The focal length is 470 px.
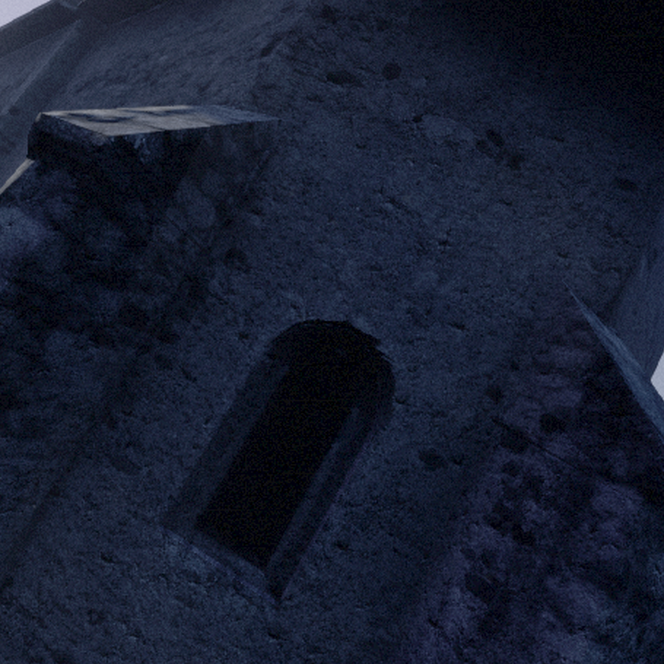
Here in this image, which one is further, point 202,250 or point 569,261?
point 569,261

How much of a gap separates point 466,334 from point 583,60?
2.59m

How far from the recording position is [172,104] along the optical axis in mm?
4532

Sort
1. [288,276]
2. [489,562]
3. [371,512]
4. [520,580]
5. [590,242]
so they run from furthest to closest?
[590,242], [288,276], [371,512], [489,562], [520,580]

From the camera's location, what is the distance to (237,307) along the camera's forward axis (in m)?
3.47

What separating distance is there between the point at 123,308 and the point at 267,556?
1.99m

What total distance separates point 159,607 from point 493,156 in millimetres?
4152

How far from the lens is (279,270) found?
3542 mm

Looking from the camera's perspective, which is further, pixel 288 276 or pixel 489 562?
pixel 288 276

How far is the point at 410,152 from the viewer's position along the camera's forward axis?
3.79m

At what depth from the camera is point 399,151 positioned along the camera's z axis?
12.4ft

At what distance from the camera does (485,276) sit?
12.0 ft

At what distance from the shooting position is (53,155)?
2533 millimetres

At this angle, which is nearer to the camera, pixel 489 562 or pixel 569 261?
pixel 489 562

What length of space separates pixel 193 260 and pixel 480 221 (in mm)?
2238

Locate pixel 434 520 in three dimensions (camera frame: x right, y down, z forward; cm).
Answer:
(70, 131, 334)

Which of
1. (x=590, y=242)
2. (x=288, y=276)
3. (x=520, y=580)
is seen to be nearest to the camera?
(x=520, y=580)

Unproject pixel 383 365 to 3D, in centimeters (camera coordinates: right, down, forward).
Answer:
(37, 25, 349)

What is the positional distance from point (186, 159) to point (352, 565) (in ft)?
9.57

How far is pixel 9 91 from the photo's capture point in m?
8.08

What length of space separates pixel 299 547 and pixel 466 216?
2.78 m

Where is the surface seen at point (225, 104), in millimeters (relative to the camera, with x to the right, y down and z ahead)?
(-913, -1942, 3899)

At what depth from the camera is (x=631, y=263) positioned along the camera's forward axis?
377 cm
